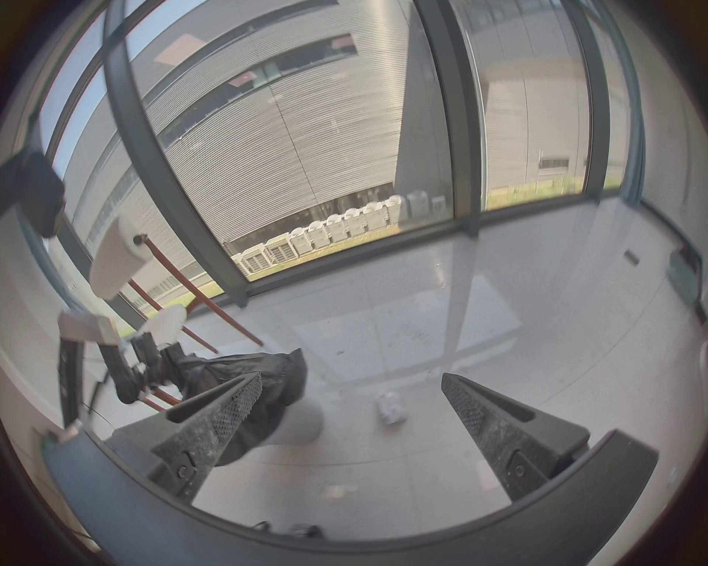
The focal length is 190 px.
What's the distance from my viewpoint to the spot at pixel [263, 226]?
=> 0.960 metres.
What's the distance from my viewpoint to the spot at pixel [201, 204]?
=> 0.818 metres.
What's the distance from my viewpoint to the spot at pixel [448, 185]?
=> 0.897 metres.
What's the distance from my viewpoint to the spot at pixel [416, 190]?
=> 0.907 metres.
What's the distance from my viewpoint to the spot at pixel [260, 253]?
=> 1.069 metres.
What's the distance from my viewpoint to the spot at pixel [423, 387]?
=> 0.521 metres.
